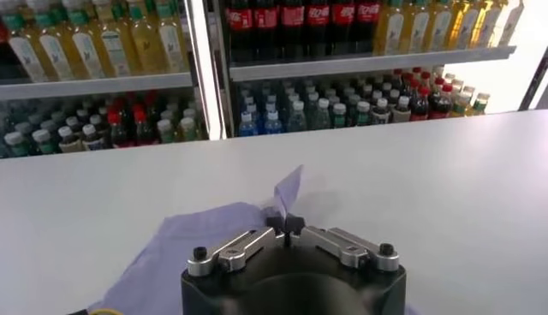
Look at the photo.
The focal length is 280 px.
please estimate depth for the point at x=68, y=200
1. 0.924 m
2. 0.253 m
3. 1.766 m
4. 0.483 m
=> 2
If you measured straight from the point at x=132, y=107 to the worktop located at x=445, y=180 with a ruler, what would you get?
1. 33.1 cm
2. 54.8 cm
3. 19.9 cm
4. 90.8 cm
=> 4
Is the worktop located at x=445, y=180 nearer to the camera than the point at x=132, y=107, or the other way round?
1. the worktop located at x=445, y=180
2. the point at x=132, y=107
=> 1
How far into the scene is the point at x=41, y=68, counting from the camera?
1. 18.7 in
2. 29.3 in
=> 2
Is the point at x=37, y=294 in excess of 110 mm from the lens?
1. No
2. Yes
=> 2
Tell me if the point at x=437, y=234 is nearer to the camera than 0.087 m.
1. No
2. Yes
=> 1
